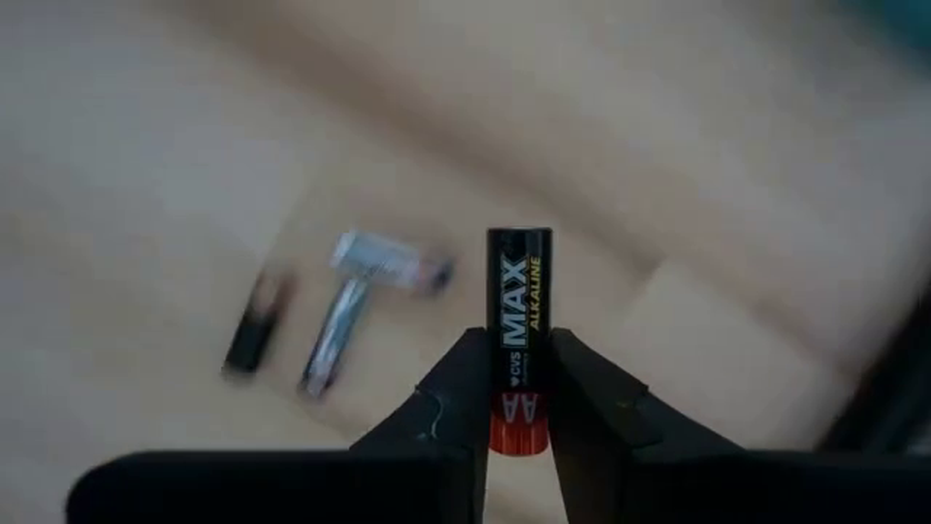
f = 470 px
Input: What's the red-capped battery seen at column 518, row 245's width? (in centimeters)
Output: Around 1.2 cm.
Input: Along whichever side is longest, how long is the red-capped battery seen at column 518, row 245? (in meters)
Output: Around 0.046 m.
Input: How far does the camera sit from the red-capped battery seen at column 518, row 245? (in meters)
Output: Around 0.096 m.
